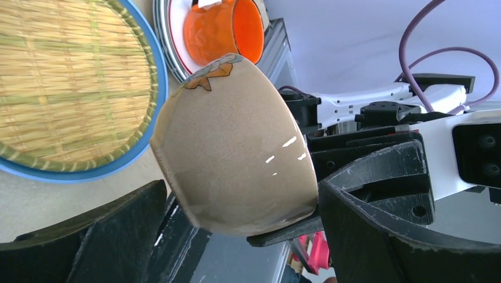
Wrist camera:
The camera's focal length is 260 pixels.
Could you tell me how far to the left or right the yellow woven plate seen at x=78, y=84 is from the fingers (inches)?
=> left by 6.3 inches
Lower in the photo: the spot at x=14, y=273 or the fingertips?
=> the spot at x=14, y=273
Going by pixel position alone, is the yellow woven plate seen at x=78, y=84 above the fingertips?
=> yes
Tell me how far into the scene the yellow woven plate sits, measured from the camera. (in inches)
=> 9.5 inches
